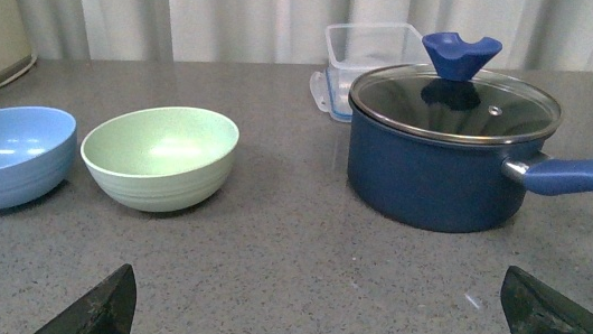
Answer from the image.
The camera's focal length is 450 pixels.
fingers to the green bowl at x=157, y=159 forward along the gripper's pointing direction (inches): 12.6
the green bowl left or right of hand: left
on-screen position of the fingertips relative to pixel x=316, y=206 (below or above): below
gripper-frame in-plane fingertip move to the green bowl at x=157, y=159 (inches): left: 5.0; down: 5.5
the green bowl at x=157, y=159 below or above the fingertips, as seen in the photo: above
